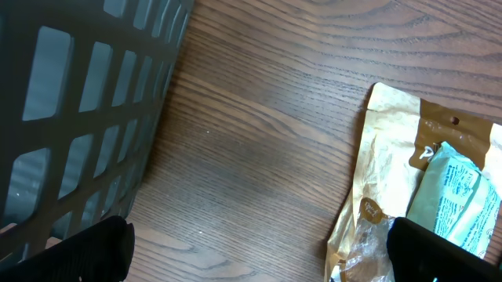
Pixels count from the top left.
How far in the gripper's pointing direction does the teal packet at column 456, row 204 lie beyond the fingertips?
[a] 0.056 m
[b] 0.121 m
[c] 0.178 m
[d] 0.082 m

[d] 0.082 m

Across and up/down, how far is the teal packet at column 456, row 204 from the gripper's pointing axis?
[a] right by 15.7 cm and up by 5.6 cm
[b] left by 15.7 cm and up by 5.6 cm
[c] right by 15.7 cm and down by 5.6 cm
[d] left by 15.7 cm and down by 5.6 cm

[c] right by 15.7 cm and down by 5.6 cm

